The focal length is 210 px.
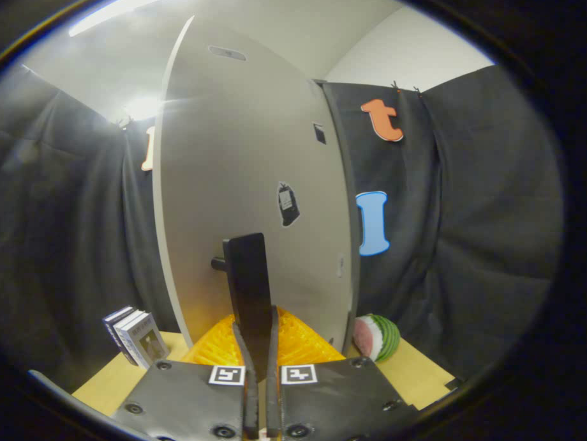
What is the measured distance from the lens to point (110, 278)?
64.7 centimetres

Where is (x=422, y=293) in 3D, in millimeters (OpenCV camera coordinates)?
(732, 441, 929)

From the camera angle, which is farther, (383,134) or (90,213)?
(383,134)

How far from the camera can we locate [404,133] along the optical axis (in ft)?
2.80

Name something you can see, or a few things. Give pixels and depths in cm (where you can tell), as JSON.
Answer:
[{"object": "black bar handle", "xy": [245, 267]}, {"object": "watermelon-slice toy", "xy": [378, 337], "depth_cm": 53.5}, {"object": "wooden table", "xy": [418, 365]}]

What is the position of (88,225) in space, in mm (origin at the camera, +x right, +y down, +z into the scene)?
(-873, 20, 572)

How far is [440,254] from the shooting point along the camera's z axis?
2.902ft

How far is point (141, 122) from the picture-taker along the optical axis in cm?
81.2

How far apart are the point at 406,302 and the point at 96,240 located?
157.3 cm

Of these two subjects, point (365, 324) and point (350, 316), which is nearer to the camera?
point (350, 316)

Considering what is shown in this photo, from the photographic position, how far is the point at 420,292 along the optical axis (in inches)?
36.56

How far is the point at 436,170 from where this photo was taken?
0.87 metres

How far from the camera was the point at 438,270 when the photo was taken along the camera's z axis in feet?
2.91

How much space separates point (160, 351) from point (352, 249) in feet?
2.50

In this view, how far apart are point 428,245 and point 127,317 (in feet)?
4.32

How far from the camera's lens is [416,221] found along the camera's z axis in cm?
87.7

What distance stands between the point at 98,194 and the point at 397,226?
1411 millimetres

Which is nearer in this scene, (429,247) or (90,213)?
(90,213)
